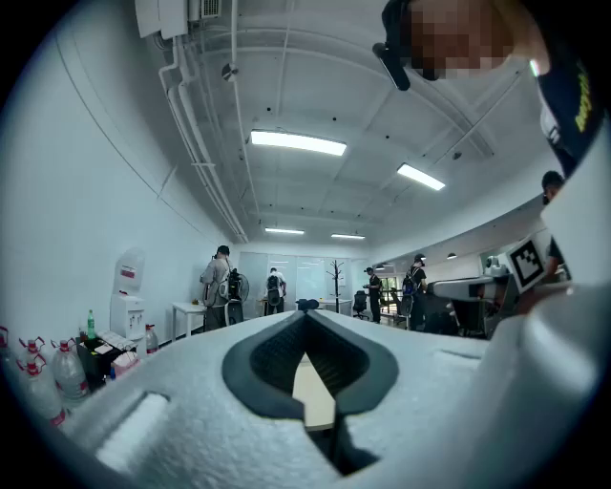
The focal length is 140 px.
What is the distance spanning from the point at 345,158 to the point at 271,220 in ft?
11.067

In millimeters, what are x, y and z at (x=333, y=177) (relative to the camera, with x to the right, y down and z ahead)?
(700, -1628, 3384)

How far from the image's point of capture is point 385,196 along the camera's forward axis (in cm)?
393.7

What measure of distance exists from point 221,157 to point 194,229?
158.4 centimetres

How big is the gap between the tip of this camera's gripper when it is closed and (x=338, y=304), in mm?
2871

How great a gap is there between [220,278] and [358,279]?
17.330 ft

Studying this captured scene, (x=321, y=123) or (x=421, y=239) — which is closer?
(x=321, y=123)

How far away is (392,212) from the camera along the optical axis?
487.8cm

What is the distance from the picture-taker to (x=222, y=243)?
3909 mm

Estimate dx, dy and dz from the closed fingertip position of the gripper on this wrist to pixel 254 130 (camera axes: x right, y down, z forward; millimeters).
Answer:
(-606, -1365, 1278)

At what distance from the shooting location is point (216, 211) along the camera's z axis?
331.4 centimetres

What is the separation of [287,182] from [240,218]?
2258mm

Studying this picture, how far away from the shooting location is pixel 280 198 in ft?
14.079

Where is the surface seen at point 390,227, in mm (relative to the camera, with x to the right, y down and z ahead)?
(3261, -556, 5035)

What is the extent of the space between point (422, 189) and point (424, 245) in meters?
1.708

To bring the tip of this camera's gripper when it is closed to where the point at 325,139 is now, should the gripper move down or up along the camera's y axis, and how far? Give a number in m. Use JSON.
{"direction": "up", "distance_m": 1.295}

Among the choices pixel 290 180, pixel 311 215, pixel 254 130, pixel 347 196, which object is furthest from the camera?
pixel 311 215

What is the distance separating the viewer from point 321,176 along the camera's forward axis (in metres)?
3.391

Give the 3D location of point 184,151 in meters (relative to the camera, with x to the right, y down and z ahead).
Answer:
(-1.964, -1.482, 1.701)

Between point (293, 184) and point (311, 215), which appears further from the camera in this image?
point (311, 215)

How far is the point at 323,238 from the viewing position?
5927 mm

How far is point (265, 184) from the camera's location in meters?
3.684

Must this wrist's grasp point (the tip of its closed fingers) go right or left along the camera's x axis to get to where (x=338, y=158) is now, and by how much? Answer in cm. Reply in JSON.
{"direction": "right", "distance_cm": 70.5}

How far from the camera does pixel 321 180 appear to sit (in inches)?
139.12

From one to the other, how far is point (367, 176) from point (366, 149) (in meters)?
0.843

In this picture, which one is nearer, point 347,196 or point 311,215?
point 347,196

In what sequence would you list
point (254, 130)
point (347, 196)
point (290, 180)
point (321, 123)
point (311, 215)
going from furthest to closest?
point (311, 215) > point (347, 196) > point (290, 180) > point (321, 123) > point (254, 130)
